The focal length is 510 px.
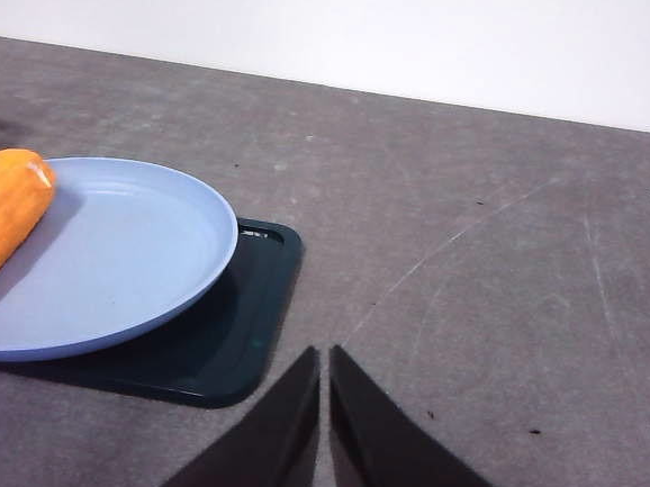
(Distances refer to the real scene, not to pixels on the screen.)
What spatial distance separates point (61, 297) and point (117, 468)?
11.3 centimetres

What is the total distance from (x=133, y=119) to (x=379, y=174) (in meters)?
0.266

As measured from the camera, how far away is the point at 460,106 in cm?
70.8

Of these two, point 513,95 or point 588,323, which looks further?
point 513,95

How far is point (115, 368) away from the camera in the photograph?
255 mm

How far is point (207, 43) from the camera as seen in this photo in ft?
2.329

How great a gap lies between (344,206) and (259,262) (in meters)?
0.116

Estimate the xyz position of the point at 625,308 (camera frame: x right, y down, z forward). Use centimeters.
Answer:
(20.9, 4.5, 35.5)

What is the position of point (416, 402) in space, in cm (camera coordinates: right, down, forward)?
(4.8, 8.3, 26.6)

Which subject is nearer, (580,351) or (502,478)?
(502,478)

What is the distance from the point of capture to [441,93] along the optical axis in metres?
0.703

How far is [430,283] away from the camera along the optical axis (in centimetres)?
35.3

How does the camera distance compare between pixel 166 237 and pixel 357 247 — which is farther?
pixel 357 247

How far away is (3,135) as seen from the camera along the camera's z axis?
1.537 ft

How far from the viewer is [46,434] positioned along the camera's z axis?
22.6 centimetres

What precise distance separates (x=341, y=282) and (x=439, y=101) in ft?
1.494

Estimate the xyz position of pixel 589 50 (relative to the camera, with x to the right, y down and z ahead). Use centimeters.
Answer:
(33.6, -24.6, 64.7)

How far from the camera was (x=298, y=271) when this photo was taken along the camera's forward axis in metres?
0.348

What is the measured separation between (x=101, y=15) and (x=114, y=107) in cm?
23.8

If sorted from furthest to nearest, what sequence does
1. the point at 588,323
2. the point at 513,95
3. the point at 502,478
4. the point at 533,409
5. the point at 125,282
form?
the point at 513,95, the point at 588,323, the point at 125,282, the point at 533,409, the point at 502,478

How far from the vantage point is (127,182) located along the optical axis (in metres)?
0.381

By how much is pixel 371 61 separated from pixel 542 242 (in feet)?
1.269

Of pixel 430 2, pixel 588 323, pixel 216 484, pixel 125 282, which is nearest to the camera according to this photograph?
pixel 216 484
